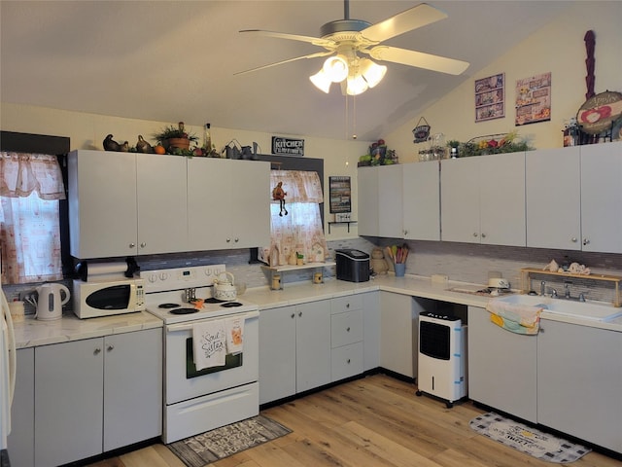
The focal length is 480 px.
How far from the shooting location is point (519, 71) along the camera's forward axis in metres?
3.95

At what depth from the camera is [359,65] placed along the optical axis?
2.30 meters

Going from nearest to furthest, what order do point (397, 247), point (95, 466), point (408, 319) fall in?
point (95, 466)
point (408, 319)
point (397, 247)

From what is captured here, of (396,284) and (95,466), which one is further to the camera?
(396,284)

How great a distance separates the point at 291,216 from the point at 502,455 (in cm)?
255

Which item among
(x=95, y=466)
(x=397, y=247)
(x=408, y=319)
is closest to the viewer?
(x=95, y=466)

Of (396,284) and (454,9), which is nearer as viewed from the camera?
(454,9)

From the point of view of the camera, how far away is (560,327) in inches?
125

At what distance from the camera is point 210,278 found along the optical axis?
12.6 ft

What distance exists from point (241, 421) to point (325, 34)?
8.77ft

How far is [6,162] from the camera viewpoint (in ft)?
10.2

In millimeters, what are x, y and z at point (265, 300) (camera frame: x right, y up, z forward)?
(-357, -526, 3830)

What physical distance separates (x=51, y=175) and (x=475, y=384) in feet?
11.2

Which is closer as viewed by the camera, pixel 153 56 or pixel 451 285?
pixel 153 56

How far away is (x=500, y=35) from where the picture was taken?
3.75 metres

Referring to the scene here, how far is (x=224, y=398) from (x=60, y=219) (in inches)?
66.2

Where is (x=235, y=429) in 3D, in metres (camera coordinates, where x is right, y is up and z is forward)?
(-0.53, -1.37, 3.38)

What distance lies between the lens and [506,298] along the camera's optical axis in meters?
3.74

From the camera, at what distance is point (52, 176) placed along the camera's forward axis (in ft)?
10.7

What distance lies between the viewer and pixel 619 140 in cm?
322

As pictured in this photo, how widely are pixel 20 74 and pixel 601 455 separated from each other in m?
4.23

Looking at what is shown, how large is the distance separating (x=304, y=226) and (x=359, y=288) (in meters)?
0.80

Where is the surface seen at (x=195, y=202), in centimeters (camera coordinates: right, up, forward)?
(-85, 23, 356)
